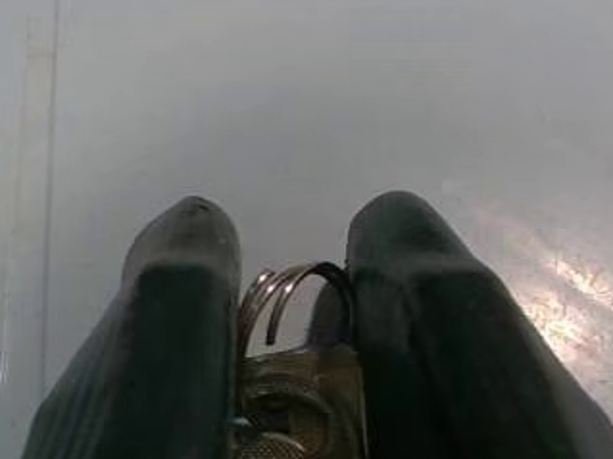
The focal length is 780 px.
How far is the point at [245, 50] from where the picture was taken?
14 centimeters
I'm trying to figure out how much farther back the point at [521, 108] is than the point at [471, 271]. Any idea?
6 centimeters
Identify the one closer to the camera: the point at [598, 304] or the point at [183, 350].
The point at [183, 350]
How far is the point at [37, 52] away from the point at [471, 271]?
10 centimeters
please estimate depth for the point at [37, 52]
14 centimeters
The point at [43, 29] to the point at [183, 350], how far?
10 centimeters
